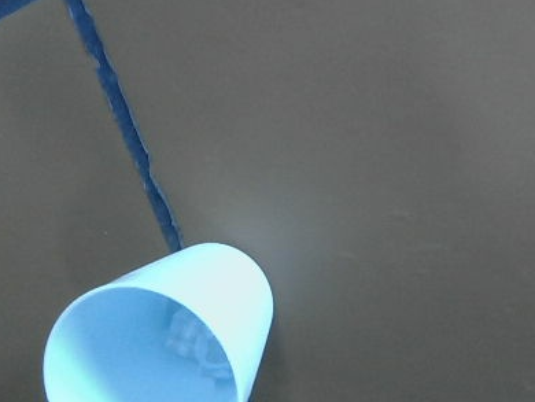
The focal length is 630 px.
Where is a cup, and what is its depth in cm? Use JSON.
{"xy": [151, 358], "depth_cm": 27.8}
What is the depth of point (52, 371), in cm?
23.5
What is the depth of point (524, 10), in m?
0.257
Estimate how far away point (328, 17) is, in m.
0.275
